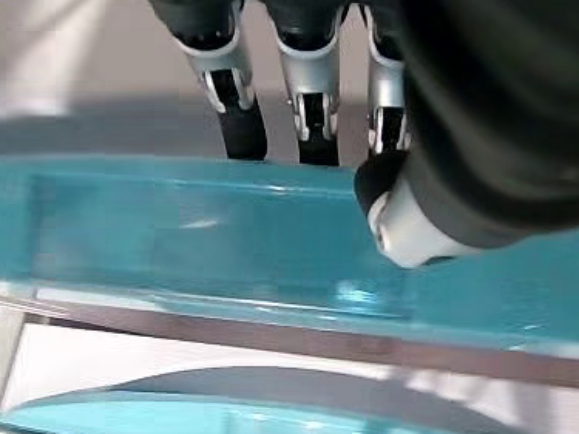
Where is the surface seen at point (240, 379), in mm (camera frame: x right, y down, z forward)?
(-28, 90, 259)

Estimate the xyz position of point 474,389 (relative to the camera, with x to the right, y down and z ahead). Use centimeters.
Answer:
(8.9, 8.3, 21.2)

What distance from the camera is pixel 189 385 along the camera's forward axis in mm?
265

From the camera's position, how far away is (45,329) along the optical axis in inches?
12.43

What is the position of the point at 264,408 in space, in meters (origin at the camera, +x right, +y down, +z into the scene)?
(-0.014, 0.101, 0.241)

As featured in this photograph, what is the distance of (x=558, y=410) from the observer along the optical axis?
0.660 ft

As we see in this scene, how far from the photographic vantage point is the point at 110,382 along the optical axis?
0.281 meters

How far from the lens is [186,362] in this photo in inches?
10.72

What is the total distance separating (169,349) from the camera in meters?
0.279

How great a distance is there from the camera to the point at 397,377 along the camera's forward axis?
234 millimetres

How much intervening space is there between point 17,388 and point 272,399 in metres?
0.166

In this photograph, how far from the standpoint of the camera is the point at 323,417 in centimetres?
23.0

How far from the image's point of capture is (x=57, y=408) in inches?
10.85
